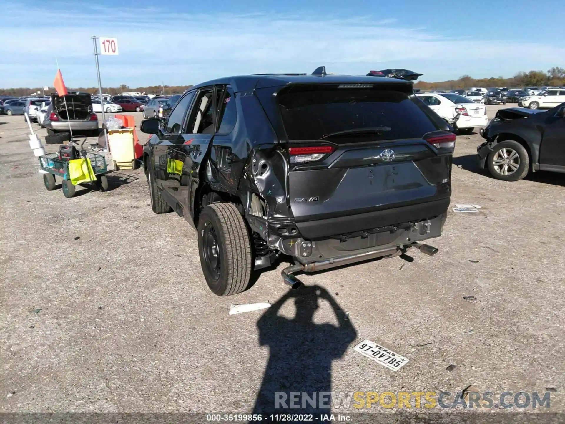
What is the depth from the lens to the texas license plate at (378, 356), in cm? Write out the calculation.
Edge pixels: (358, 343), (402, 366)
Actual size across the line of sight ≈ 35.6 cm
Size in pixels = √((402 − 358)² + (366 − 343)²) = 50 px
Focal length ≈ 420 px
Distance = focal length × actual size ÷ size in pixels = 420 × 35.6 ÷ 50 = 299.0 cm
